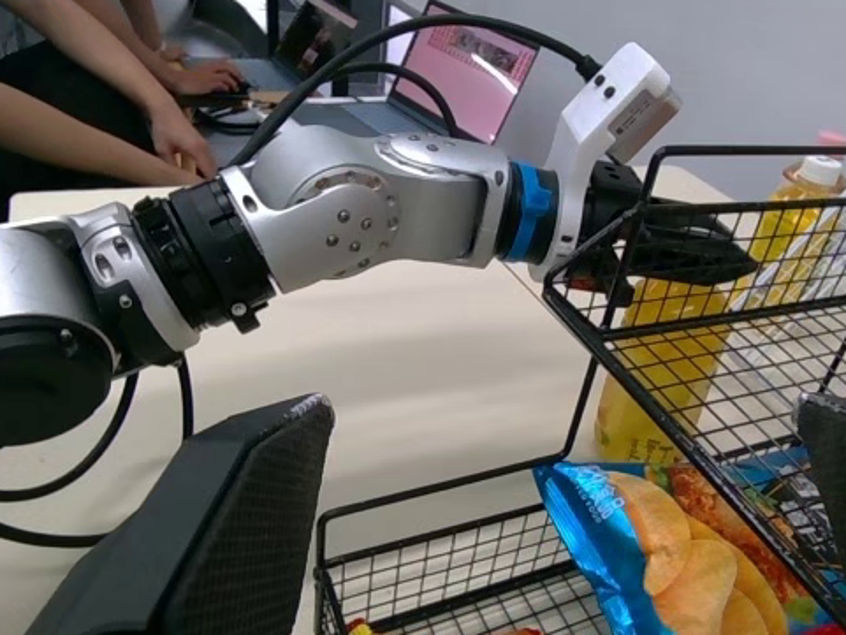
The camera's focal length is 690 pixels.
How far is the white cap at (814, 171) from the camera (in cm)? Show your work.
Physical span ≈ 3.3 cm
Edges: (797, 171), (841, 171)
Apparent span = 841 - 797 = 44 px
Distance from the camera = focal length * physical span / apparent span = 690 * 3.3 / 44 = 51.8 cm
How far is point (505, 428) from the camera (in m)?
0.439
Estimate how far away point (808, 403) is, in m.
0.104
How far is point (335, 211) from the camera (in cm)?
27.9
